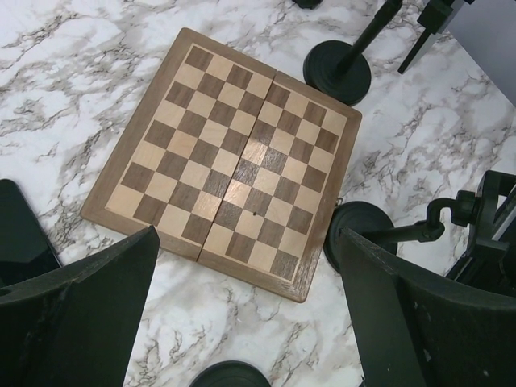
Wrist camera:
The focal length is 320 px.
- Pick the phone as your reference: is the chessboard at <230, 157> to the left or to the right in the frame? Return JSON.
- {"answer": "right"}
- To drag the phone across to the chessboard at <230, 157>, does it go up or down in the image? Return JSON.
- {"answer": "up"}
